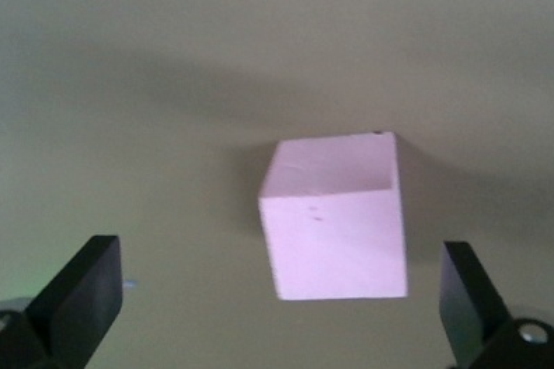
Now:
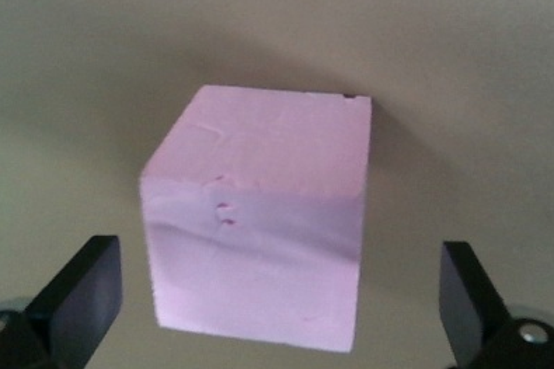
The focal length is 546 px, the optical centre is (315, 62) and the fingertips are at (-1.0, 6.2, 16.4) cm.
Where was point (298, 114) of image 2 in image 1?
[346, 149]
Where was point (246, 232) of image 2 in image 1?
[329, 224]
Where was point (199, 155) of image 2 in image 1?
[291, 182]
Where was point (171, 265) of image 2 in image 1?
[284, 255]
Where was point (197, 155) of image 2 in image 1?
[289, 182]
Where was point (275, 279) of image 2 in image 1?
[350, 253]
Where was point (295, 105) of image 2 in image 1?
[343, 144]
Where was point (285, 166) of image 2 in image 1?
[346, 181]
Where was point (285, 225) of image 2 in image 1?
[352, 216]
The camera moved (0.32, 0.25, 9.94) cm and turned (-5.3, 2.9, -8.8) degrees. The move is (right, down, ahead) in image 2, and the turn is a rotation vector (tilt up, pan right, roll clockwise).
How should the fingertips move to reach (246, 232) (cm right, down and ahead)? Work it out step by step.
In image 1: (329, 224)
Lens distortion: small
Without the rotation = (329, 224) rotated by (5.3, -2.9, 8.8) degrees = (281, 169)
Parallax in y = 169 - 232 = -63 px
Pixels from centre = 169 - 62 = 107 px
Depth = (focal length * move down - pixels from centre * move ahead) / parallax = (546 * 0.25 - 107 * 9.94) / (-63) = (136.5 - 1063.58) / (-63) = -927.08 / (-63) = 14.7 cm
Right of the camera = (x - centre x) * depth / focal length = (246 - 315) * 14.7 / 546 = -1.9 cm
Down from the camera = (y - centre y) * depth / focal length = (232 - 62) * 14.7 / 546 = 4.6 cm
From the fingertips = (right, down, depth) - fingertips = (-1.9, 4.6, 14.7) - (-1.0, 6.2, 16.4) = (-0.9, -1.6, -1.7) cm
If I closed now, would that point be between the fingertips? maybe
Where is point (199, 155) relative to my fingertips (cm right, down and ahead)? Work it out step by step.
In image 1: (291, 182)
Lens distortion: small
Without the rotation = (291, 182) rotated by (5.3, -2.9, 8.8) degrees = (250, 123)
Parallax in x = 250 - 199 = 51 px
Pixels from centre = 250 - 315 = -65 px
Depth = (focal length * move right - pixels from centre * move ahead) / parallax = (546 * 0.32 - (-65) * 9.94) / 51 = (174.72 - (-646.1)) / 51 = 820.82 / 51 = 16.1 cm
Right of the camera = (x - centre x) * depth / focal length = (199 - 315) * 16.1 / 546 = -3.4 cm
Down from the camera = (y - centre y) * depth / focal length = (155 - 62) * 16.1 / 546 = 2.7 cm
From the fingertips = (right, down, depth) - fingertips = (-3.4, 2.7, 16.1) - (-1.0, 6.2, 16.4) = (-2.4, -3.5, -0.3) cm
If I closed now, would that point be between the fingertips? no
